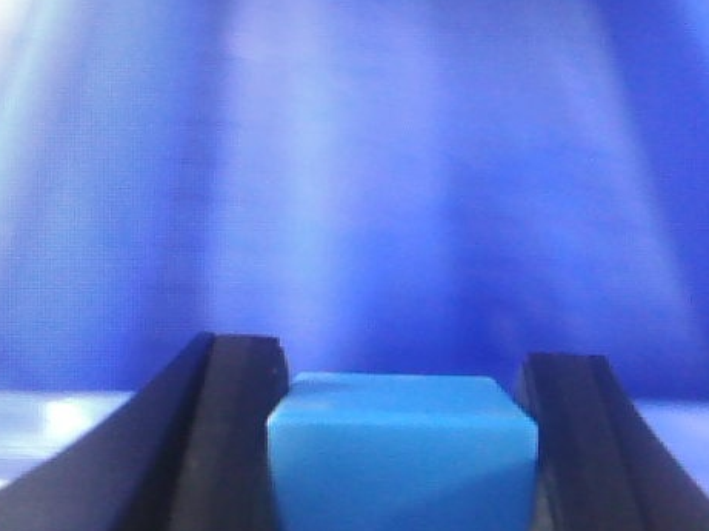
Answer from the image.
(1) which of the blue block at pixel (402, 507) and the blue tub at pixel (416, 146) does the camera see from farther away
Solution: the blue tub
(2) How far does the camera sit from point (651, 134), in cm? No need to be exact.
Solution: 48 cm
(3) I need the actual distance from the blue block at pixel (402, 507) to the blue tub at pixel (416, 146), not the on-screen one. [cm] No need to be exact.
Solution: 40 cm
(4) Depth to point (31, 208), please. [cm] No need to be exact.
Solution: 25 cm
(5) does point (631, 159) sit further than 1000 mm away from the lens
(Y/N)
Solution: N
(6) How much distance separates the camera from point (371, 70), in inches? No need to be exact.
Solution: 20 in
